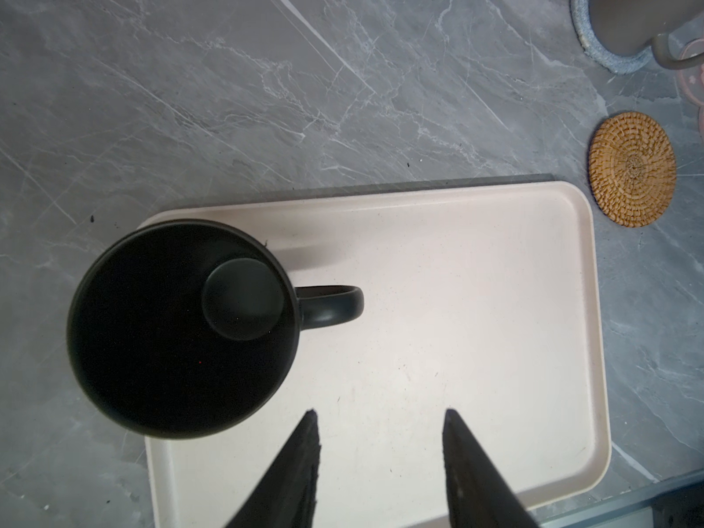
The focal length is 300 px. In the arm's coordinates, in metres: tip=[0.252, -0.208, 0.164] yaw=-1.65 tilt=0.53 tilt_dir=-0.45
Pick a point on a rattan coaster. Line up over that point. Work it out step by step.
Rattan coaster: pixel (631, 152)
Going straight down, the gripper lands at: (339, 331)
Error right in the image ≈ 0.288 m
Error up in the image ≈ 0.155 m
Image right, in the arm's axes = (cos(yaw), sin(yaw)) = (cos(-1.65), sin(-1.65)) = (-0.079, -0.997)
Image up, in the arm's axes = (-sin(yaw), cos(yaw)) = (0.997, -0.079)
Move = error right × image right + error up × image up = 0.288 × (-0.079, -0.997) + 0.155 × (0.997, -0.079) = (0.132, -0.299) m
New position = tip + move = (0.252, -0.208) + (0.132, -0.299) = (0.384, -0.507) m
Length of the move = √(0.132² + (-0.299)²) = 0.327 m
Lined up to begin with (within 0.02 m)? 0.327 ≥ 0.02, so no
